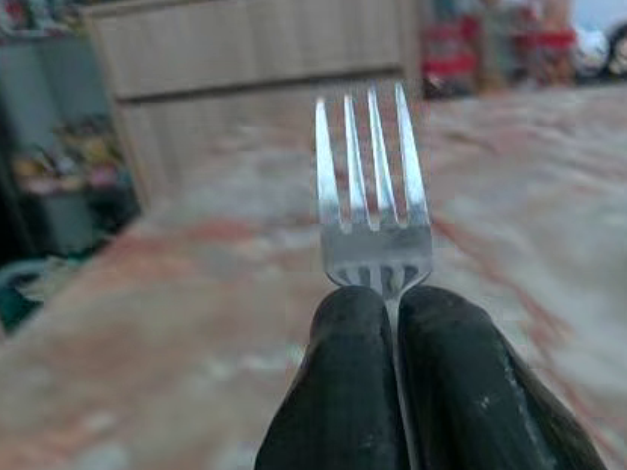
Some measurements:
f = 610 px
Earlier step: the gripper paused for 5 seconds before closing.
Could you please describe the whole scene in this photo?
A gripper with two black fingers is holding a silver fork with its tines pointing up. Behind it is a blurry surface with a pink, white and reddish-brown marbled pattern. Farther back there is a light wood-look cabinet, with shelves of blurry, colourful items on the left and red items on the right.
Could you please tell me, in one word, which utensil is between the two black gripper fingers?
Fork
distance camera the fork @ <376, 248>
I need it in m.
0.122
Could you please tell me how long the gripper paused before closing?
5 seconds
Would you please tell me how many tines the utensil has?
Four tines
